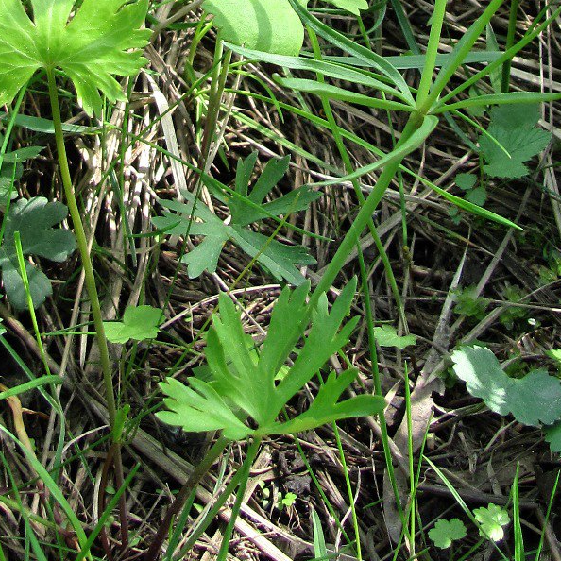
Compare the depth of point (551, 70) and the thin green stalk located at (83, 251). Which is farther?
(A) point (551, 70)
(B) the thin green stalk located at (83, 251)

A

dist the palmate leaf located at (265, 371) to the thin green stalk located at (83, 251)?
(A) 0.063 meters
(B) 0.012 meters
(C) 0.021 meters
(D) 0.036 meters

A

Depth check: is point (540, 263) in front of the palmate leaf located at (265, 371) from the camera's point of view?
(A) No
(B) Yes

A

Distance of point (173, 101) relative to point (540, 263)?
(A) 0.075 meters
(B) 0.242 meters
(C) 0.135 meters

C

Could you estimate how far point (178, 127) is from the camera?
(A) 0.975 meters
(B) 4.464 meters
(C) 0.456 meters
(D) 2.086 meters

C

What is the direct line distance between point (178, 127) and point (551, 70)?
(A) 0.133 meters
(B) 0.360 meters
(C) 0.219 meters

A

Estimate how far from the lens point (173, 101) is.
(A) 0.248 meters
(B) 0.459 meters
(C) 0.850 meters
(D) 1.575 meters

B

